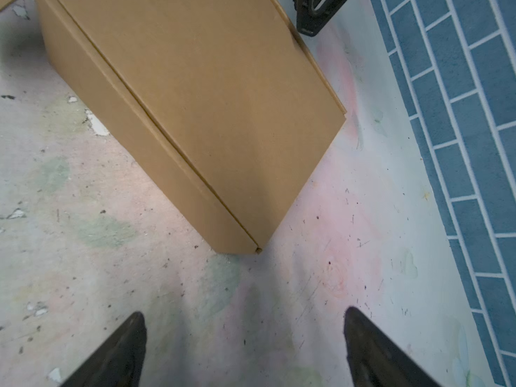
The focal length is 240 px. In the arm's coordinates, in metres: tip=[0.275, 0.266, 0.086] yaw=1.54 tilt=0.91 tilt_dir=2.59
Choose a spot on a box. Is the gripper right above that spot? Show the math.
Box: pixel (178, 49)
Where the gripper would land: (177, 299)
Error right in the picture ≈ -0.027 m
Error up in the picture ≈ 0.128 m
Picture right, in the arm's axes = (cos(yaw), sin(yaw)) = (cos(1.54), sin(1.54)) = (0.031, 1.000)
Picture up, in the arm's axes = (-sin(yaw), cos(yaw)) = (-1.000, 0.031)
Move = error right × picture right + error up × picture up = -0.027 × (0.031, 1.000) + 0.128 × (-1.000, 0.031) = (-0.129, -0.023) m
Target = tip + move = (0.275, 0.266) + (-0.129, -0.023) = (0.146, 0.243) m
Distance to move = √((-0.129)² + (-0.023)²) = 0.131 m
Lined up (within 0.02 m)? 0.131 ≥ 0.02, so no
